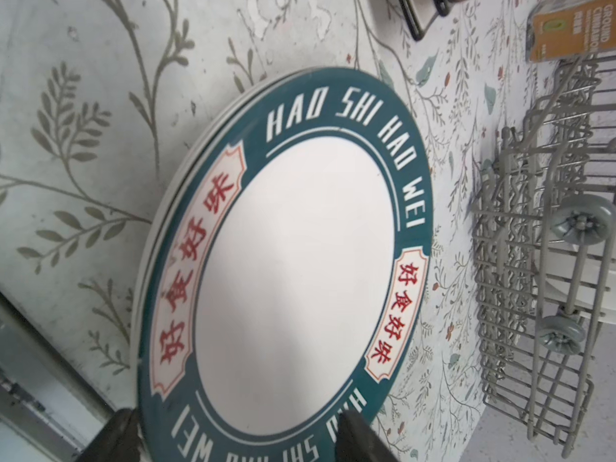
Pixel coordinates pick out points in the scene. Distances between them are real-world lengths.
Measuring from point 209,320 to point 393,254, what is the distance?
0.123 m

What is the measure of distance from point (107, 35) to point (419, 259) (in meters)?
0.190

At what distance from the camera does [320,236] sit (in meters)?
0.163

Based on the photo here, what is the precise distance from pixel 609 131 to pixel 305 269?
707 millimetres

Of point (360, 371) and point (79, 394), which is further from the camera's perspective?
point (360, 371)

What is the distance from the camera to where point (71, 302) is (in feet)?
0.307

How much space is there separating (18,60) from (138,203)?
4.9 centimetres

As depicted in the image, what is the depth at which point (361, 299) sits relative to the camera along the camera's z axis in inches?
7.78

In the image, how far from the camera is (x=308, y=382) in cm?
17.4

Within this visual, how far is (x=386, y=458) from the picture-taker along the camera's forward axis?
0.260 ft

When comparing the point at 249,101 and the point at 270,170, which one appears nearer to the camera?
the point at 249,101

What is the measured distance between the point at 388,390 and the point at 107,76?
20.8 centimetres

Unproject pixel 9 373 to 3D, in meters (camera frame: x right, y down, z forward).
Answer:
(-0.090, 0.041, 0.083)

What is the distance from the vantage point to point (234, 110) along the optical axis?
0.101 m

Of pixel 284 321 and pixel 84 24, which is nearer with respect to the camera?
pixel 84 24

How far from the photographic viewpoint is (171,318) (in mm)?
96

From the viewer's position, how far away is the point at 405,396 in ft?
1.061

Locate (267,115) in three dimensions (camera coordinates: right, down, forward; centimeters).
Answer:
(-1.4, -3.5, 10.7)

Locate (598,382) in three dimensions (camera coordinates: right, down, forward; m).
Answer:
(0.449, 0.228, 0.638)

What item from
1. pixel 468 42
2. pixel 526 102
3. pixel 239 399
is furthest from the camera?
pixel 526 102

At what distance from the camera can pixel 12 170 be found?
77mm

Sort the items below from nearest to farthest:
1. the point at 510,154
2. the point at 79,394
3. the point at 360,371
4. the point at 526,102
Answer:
the point at 79,394, the point at 360,371, the point at 510,154, the point at 526,102

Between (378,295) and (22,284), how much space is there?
6.94 inches
